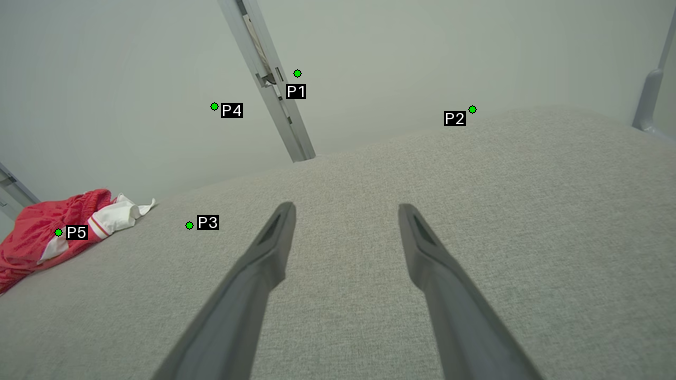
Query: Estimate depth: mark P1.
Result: Depth: 0.662 m.
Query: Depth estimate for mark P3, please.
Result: The depth is 0.382 m.
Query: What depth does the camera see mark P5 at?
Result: Approximately 0.426 m.
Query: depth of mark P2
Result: I'd say 0.702 m.
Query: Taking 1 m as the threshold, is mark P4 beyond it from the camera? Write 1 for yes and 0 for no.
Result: 0
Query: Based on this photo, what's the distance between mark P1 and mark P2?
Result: ~0.477 m
